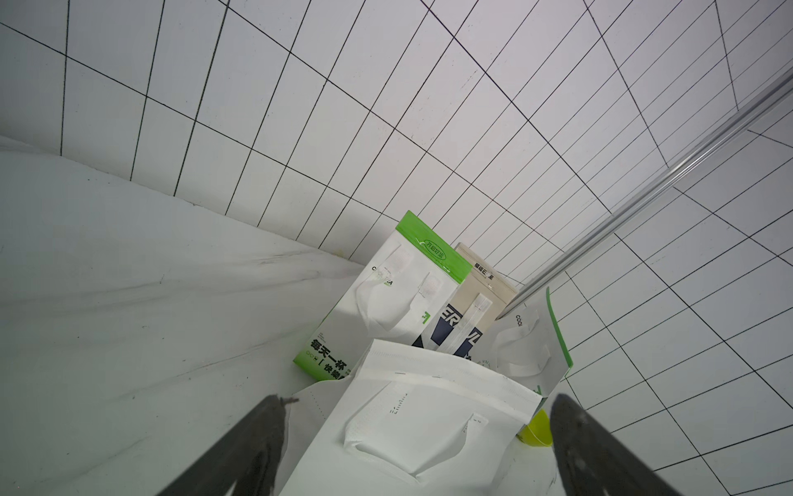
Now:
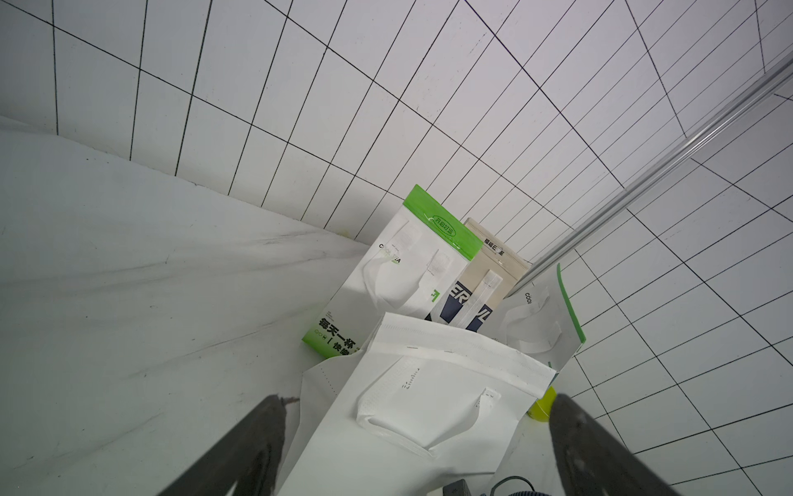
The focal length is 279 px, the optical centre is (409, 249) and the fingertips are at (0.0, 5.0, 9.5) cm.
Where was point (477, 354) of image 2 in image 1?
[464, 379]
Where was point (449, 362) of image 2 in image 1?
[436, 387]
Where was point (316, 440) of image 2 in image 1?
[304, 465]
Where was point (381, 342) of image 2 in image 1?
[370, 368]
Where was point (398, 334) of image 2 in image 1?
[386, 360]
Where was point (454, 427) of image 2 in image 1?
[441, 453]
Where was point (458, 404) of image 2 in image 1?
[445, 430]
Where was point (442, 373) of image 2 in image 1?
[430, 398]
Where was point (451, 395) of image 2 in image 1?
[438, 421]
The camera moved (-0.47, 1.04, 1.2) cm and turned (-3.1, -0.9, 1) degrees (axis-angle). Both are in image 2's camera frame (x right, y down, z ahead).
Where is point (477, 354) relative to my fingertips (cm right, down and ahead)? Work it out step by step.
Match in image 1: (464, 379)
Lens distortion: small
Corrected for the turn = (464, 379) rotated by (3.1, 0.9, -1) degrees = (469, 360)
Parallax in x = 469 - 477 = -8 px, too small to triangulate
Estimated depth ≈ 27.5 cm
Right of the camera ≈ 6.6 cm
Down from the camera ≈ 9.7 cm
From the fingertips = (right, down, depth) - fingertips = (6.6, 9.7, 27.5) - (0.0, 5.0, 9.5) = (6.6, 4.7, 18.0) cm
Would closing now pinch that exact spot? no
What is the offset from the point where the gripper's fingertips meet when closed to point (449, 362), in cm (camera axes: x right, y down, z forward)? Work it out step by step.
Match in image 1: (436, 387)
Lens distortion: small
Corrected for the turn = (436, 387) rotated by (3.1, 0.9, -1) degrees = (442, 368)
Parallax in x = 442 - 449 = -7 px, too small to triangulate
Estimated depth ≈ 26.9 cm
Right of the camera ≈ 3.8 cm
Down from the camera ≈ 10.2 cm
From the fingertips = (right, down, depth) - fingertips = (3.8, 10.2, 26.9) - (0.0, 5.0, 9.5) = (3.8, 5.2, 17.4) cm
Would closing now pinch that exact spot? no
